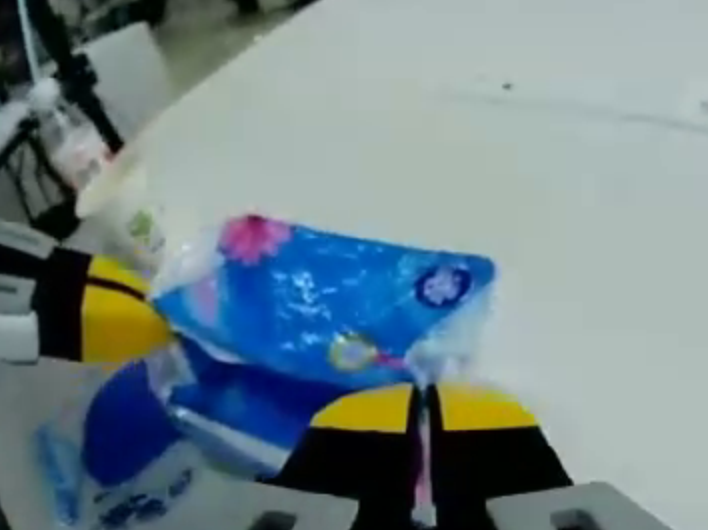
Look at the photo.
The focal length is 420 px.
Could you estimate how far the bottle near [71, 151] is from the camera? No need to be exact.
30 centimetres

How far off is the spot at pixel [75, 305] from the bottle near [71, 151]? No need to be exact.
25 centimetres

What is the depth value of the spot at pixel [59, 251]? No need to be exact.
15 centimetres

How far off is the spot at pixel [375, 397] from whoever took this picture? No need to be exact.
10 centimetres

Give the depth of the spot at pixel [559, 159] relative to the camera. No need to be exact.
28 centimetres

